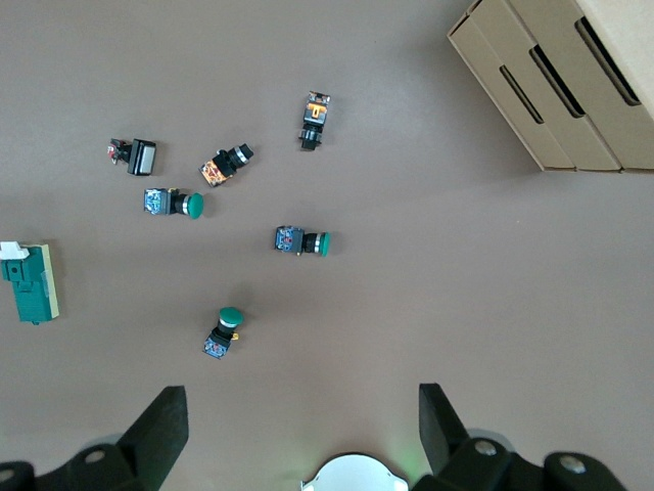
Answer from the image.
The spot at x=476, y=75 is 0 millimetres above the floor.
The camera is 601 millimetres above the floor.
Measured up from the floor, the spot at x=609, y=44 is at 246 millimetres.
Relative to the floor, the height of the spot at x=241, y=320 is 24 millimetres.
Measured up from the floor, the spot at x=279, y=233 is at 26 millimetres.
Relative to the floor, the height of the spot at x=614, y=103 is 218 millimetres.
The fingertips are 454 millimetres off the floor.
